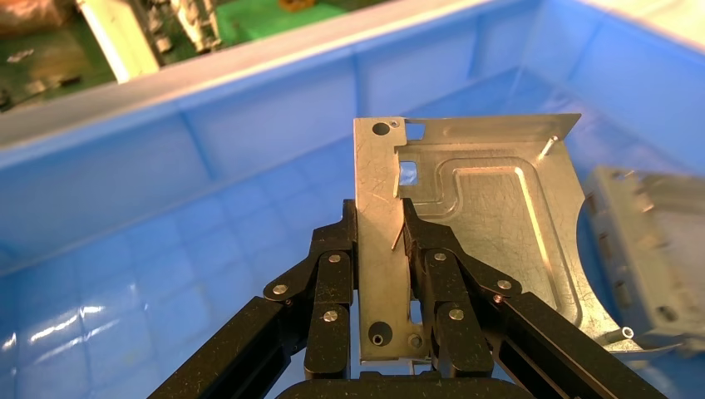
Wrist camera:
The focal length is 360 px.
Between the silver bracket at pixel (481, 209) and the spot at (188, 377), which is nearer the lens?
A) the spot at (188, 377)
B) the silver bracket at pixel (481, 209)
A
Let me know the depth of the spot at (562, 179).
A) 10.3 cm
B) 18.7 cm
B
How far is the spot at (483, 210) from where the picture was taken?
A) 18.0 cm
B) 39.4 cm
A
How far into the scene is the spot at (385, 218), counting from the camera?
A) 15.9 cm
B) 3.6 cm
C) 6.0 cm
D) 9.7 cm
A
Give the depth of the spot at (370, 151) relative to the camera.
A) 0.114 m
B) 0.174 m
B
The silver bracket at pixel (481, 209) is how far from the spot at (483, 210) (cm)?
0.1 cm
